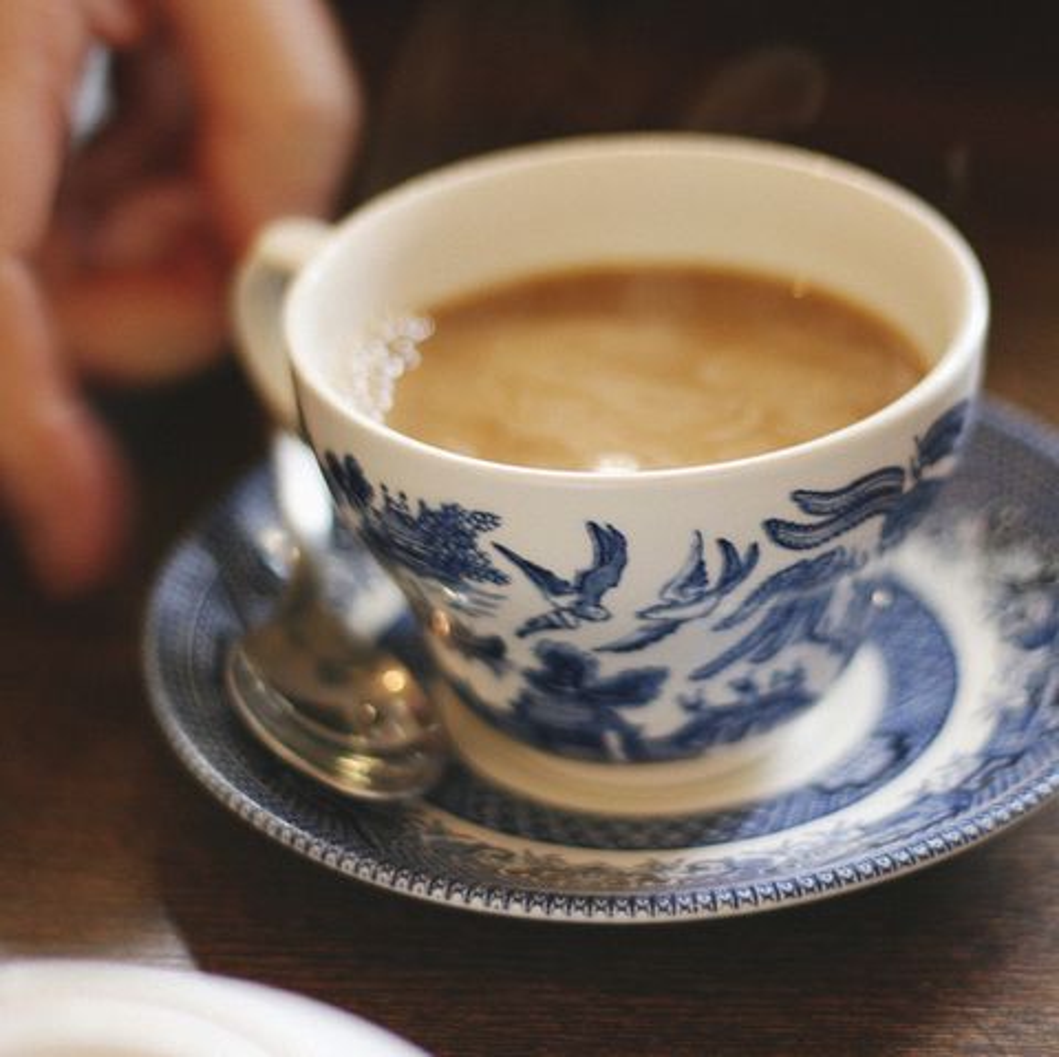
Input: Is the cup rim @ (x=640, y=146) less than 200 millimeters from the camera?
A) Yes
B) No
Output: B
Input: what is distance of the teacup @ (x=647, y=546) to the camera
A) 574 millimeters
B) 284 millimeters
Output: B
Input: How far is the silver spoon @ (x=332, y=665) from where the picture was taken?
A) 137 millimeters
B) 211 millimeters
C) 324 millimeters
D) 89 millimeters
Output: C
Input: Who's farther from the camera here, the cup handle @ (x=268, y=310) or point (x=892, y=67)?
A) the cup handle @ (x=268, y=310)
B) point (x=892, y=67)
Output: B
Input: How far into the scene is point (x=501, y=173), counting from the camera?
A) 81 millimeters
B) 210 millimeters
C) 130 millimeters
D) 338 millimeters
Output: D
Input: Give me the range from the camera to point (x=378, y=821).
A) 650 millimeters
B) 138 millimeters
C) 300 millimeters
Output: C
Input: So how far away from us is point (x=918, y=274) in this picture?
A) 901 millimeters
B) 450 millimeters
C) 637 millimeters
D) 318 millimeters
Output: D
